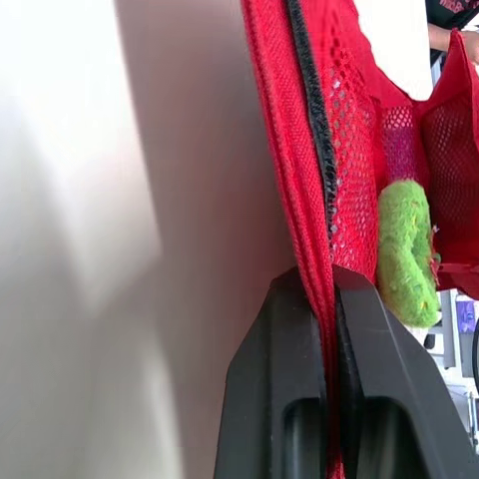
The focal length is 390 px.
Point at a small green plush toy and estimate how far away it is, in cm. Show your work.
Position in the image: (406, 278)
Opposite edges: (397, 182), (412, 325)
Apparent size = √((412 - 397)² + (325 - 182)²) = 144 px
Actual size ≈ 7.5 cm
Depth = focal length · actual size / apparent size = 390 · 7.5 / 144 = 20.3 cm
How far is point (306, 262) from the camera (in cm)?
6.9
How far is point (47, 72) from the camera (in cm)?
7.3
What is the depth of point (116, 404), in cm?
7.7
